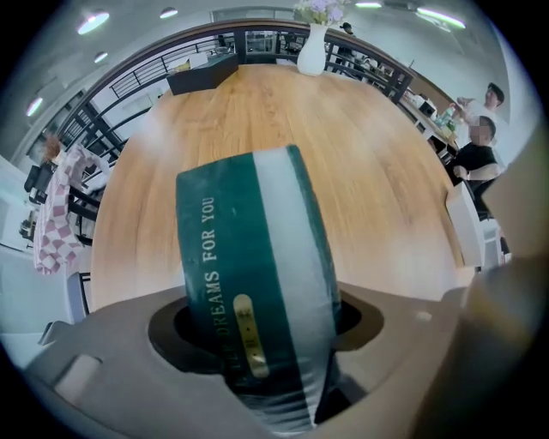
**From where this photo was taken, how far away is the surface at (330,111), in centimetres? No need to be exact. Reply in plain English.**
The z-distance from the camera to the surface at (330,111) is 23 centimetres.

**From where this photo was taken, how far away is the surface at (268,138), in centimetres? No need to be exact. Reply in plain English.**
The z-distance from the camera to the surface at (268,138) is 18 centimetres.

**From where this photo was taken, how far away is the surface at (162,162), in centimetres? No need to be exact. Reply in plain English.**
The z-distance from the camera to the surface at (162,162) is 17 centimetres.

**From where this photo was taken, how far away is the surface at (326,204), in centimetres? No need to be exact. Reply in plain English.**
The z-distance from the camera to the surface at (326,204) is 15 centimetres.

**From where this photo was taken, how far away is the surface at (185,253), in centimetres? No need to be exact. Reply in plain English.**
The z-distance from the camera to the surface at (185,253) is 8 centimetres.

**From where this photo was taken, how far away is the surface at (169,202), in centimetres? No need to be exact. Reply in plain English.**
The z-distance from the camera to the surface at (169,202) is 15 centimetres.

